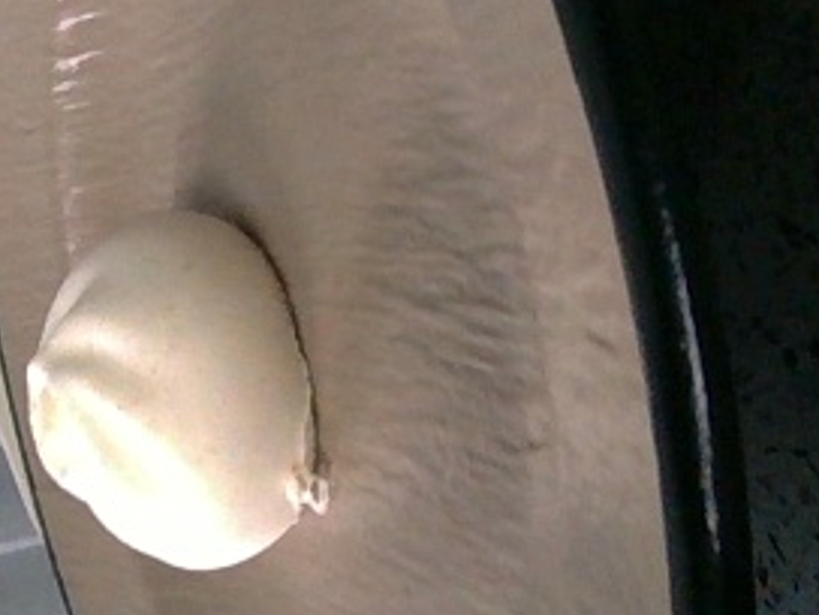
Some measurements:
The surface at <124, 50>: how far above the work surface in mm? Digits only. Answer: 26
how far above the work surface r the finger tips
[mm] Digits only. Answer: 57
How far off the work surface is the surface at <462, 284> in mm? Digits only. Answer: 24
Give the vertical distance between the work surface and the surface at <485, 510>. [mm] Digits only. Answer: 24
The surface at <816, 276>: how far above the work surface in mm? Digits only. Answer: 0
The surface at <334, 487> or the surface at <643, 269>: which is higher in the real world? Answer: surface at <643, 269>
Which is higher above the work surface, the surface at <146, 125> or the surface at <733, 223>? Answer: surface at <146, 125>
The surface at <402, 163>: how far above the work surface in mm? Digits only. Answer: 23
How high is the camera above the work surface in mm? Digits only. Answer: 100
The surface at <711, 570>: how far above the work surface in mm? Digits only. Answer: 49
